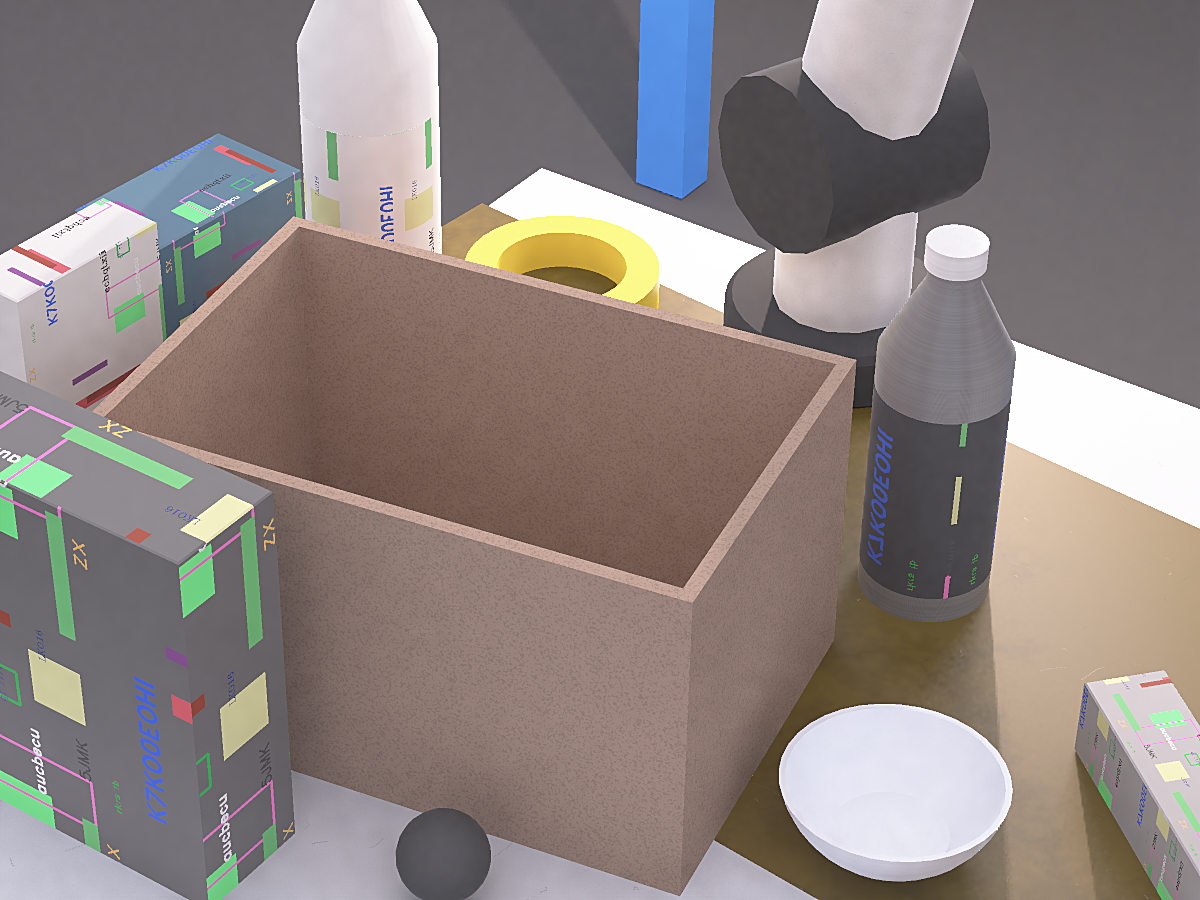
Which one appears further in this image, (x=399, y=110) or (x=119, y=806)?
(x=399, y=110)

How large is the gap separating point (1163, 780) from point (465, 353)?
1.316 ft

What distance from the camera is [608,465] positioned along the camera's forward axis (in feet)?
4.76

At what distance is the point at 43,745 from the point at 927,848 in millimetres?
405

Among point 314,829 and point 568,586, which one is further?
point 314,829

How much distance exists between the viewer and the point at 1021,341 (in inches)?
118.23

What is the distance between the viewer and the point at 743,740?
1.35 meters

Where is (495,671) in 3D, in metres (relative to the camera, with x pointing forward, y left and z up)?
(1.284, 0.046, -0.098)

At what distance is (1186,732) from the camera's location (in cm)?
134.4

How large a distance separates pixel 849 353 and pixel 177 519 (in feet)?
1.69

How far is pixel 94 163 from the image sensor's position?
10.721 feet

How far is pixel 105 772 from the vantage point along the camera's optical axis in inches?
50.94

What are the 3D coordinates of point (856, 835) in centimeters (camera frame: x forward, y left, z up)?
(134.1, -11.8, -17.8)

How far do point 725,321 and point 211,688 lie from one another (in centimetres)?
51.2

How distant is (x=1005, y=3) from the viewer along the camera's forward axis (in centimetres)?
361.8

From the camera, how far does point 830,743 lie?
1361 mm

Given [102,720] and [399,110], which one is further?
[399,110]
